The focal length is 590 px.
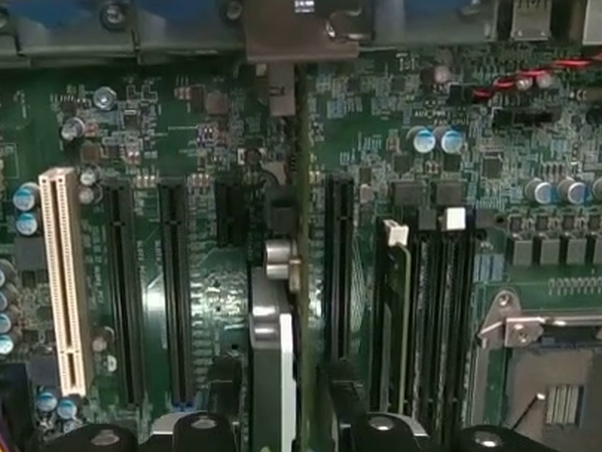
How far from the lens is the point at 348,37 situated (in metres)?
0.102

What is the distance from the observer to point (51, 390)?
22.3 cm

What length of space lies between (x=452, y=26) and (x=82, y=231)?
15.8 cm

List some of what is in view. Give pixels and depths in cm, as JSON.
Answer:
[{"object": "gpu", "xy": [274, 354], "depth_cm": 16.2}, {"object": "green motherboard", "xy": [201, 289], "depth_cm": 22.4}, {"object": "open CPU socket", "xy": [564, 384], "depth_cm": 25.2}]

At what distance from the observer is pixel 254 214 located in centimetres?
21.8

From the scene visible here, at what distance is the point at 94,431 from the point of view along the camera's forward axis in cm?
9.9

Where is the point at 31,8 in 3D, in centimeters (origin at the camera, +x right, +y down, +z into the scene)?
(-3.9, -3.2, 8.1)

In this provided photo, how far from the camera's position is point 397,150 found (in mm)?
219

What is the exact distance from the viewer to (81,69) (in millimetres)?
198

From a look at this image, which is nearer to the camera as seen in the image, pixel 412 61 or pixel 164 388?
pixel 412 61

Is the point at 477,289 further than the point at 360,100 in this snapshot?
Yes

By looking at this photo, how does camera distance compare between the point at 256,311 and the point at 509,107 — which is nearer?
the point at 256,311

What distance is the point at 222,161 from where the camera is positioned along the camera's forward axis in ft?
0.697

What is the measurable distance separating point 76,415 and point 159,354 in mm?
43

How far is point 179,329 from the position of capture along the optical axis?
8.90 inches

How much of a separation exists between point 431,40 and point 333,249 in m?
0.125

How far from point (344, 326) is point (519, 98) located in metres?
0.106

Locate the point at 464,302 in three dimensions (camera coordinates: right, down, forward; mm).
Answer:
(63, 30, 236)
